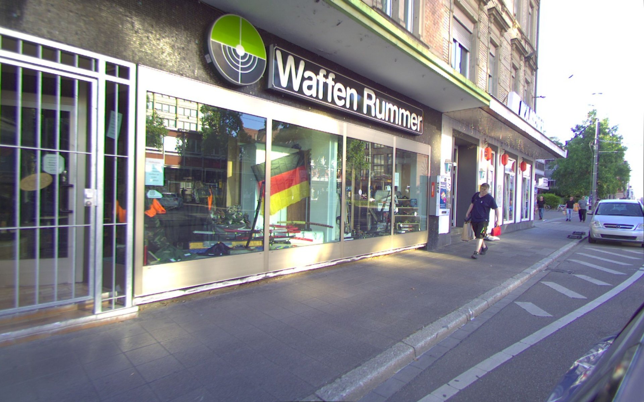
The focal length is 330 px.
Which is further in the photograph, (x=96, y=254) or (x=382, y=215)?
(x=382, y=215)

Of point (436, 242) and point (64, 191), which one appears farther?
point (436, 242)

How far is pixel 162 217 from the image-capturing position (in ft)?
17.1

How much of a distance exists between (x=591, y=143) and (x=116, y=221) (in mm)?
63855

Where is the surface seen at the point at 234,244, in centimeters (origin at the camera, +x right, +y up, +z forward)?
(-129, -70, 513)

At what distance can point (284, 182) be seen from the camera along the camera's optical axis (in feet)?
20.7

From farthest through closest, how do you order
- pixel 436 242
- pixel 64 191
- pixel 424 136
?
pixel 436 242 > pixel 424 136 > pixel 64 191

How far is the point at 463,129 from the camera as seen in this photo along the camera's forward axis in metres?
10.3

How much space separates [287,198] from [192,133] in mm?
5442

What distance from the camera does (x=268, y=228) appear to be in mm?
5508

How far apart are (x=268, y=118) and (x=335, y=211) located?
2607mm

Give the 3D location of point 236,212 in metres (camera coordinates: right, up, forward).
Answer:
(-1.46, -0.27, 6.00)

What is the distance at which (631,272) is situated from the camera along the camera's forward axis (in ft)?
22.7

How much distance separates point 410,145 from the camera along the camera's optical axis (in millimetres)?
7946

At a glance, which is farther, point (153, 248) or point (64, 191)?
point (153, 248)

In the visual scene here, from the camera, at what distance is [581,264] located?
7.82 m

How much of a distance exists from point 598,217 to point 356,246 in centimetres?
1106

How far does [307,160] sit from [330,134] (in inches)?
29.9

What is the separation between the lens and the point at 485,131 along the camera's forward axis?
11.8 meters

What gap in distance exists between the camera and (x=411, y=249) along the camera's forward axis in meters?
8.49

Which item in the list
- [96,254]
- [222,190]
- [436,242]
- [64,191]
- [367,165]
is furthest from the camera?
[367,165]

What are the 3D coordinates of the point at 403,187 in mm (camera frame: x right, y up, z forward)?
(2429, 274, 9475)

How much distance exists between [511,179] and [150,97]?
49.2ft
